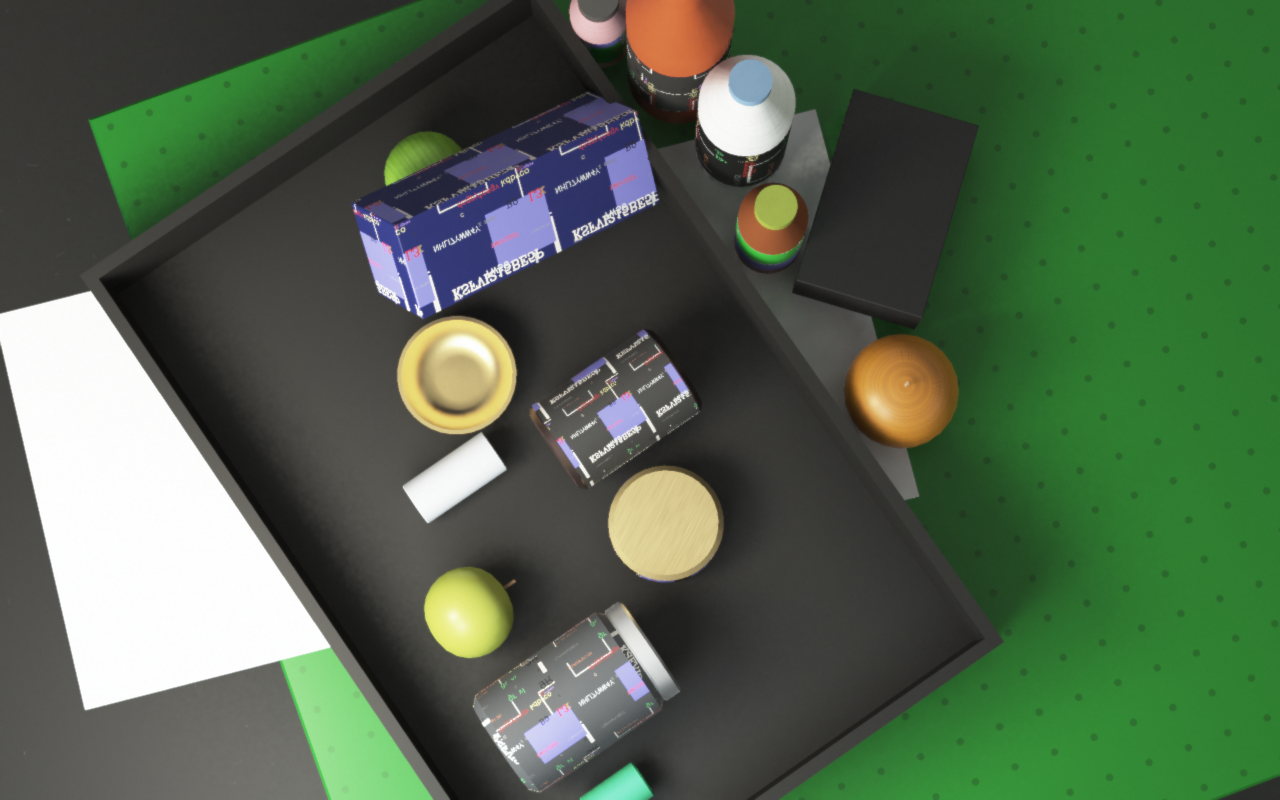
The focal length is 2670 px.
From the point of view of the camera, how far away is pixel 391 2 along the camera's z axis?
2.701m

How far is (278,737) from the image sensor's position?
261.5 cm

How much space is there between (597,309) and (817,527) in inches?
9.18

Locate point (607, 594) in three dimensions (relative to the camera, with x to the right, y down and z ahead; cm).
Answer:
(-2.4, 14.5, 199.1)

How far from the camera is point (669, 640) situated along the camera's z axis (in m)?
1.987

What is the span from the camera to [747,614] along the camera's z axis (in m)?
1.989

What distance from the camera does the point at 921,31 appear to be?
6.710 feet

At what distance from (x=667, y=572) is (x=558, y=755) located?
159 mm

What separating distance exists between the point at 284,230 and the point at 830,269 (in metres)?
0.416

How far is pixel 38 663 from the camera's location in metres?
2.624

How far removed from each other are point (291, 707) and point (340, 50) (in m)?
0.816

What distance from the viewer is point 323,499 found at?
2.000 m

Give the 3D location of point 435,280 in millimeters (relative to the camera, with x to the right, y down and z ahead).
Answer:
(-145, -85, 1889)

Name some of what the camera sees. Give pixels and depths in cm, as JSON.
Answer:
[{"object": "jar", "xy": [575, 697], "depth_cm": 189.6}, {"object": "bottle", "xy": [770, 227], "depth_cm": 188.8}]

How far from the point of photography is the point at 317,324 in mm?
2015
